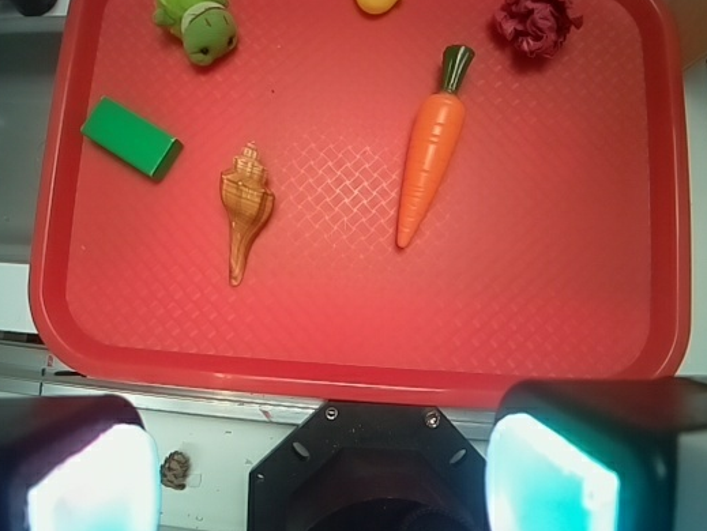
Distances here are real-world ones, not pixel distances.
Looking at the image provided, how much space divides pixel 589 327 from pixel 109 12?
1.286ft

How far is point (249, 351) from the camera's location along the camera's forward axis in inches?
11.04

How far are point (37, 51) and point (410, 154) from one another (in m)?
0.290

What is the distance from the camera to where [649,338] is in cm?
29.6

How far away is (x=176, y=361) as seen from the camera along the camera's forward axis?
272 mm

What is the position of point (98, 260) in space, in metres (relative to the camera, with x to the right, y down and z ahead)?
(-0.166, -0.003, 0.278)

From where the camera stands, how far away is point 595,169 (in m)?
0.304

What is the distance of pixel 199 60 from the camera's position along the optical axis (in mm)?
277

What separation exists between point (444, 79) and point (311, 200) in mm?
114

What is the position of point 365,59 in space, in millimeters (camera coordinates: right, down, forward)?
(9, -139, 301)

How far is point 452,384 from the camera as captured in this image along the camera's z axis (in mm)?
280

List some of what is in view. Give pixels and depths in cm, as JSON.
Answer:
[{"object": "green animal", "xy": [196, 10], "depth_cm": 26.2}, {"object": "brown shell", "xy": [245, 207], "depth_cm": 26.8}, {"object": "carrot", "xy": [429, 153], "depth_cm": 28.1}, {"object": "flat green block", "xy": [130, 138], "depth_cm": 27.3}]

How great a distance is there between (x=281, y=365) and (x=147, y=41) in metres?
0.241

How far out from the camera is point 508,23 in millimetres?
292

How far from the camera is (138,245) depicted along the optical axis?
11.05 inches
